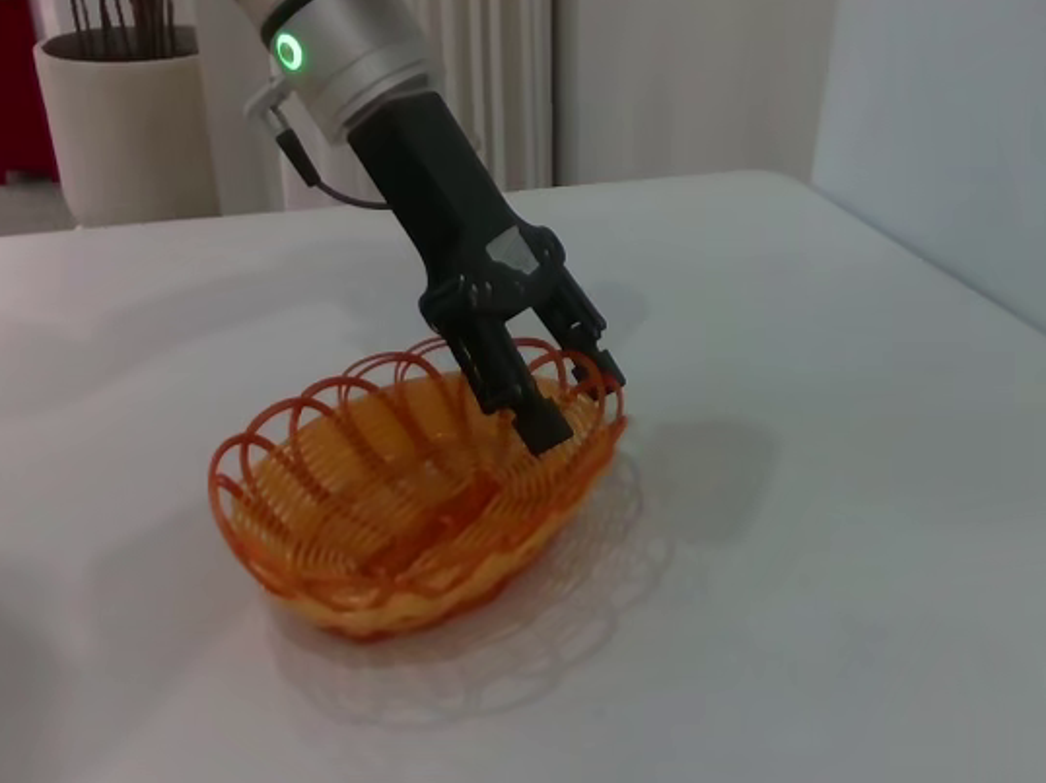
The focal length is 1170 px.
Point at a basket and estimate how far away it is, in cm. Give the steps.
Position in the image: (380, 504)
Edge pixels: (249, 569), (605, 390)
Size in the image = sqrt((605 - 249)^2 + (569 - 390)^2) = 398 px
True size ≈ 14.7 cm
Distance = focal length * true size / size in the image = 1170 * 14.7 / 398 = 43.2 cm
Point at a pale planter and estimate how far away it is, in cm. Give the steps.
Position in the image: (129, 133)
Edge pixels: (54, 136), (204, 116)
Size in the image = sqrt((204 - 54)^2 + (136 - 116)^2) = 151 px
True size ≈ 23.3 cm
Distance = focal length * true size / size in the image = 1170 * 23.3 / 151 = 180.5 cm
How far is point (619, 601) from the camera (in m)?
0.420
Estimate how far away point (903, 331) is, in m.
0.625
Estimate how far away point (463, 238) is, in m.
0.413
